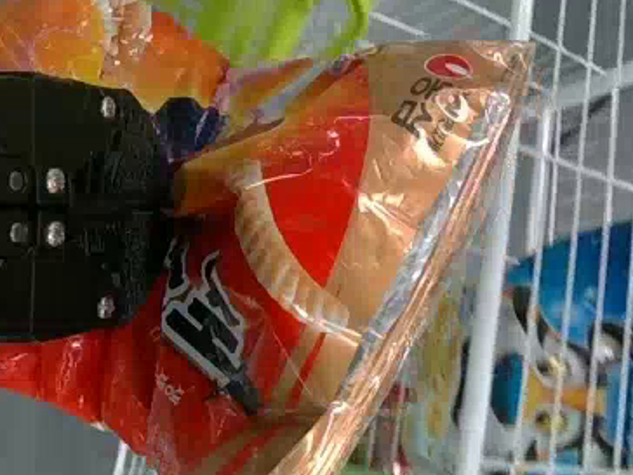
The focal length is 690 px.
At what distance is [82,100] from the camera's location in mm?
141

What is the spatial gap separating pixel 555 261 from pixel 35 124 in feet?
1.486

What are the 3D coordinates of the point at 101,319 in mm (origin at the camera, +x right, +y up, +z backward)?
(-44, -17, -149)

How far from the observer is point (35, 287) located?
130 millimetres

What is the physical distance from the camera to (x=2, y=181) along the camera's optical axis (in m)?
0.121

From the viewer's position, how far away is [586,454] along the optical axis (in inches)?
18.47

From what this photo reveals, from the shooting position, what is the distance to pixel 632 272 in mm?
463

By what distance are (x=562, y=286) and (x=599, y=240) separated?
0.044 m

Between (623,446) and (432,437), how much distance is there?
161 millimetres

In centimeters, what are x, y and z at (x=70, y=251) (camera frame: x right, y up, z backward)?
(-4.7, -0.2, -13.8)

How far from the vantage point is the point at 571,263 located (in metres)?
0.503

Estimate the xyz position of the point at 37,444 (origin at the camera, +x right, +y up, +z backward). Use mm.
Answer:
(-409, -306, -1086)

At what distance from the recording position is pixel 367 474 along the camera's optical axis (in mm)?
557

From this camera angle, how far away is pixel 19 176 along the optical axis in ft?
0.412

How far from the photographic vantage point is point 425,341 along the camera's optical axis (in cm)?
60.5

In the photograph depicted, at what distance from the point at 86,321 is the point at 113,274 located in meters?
0.013
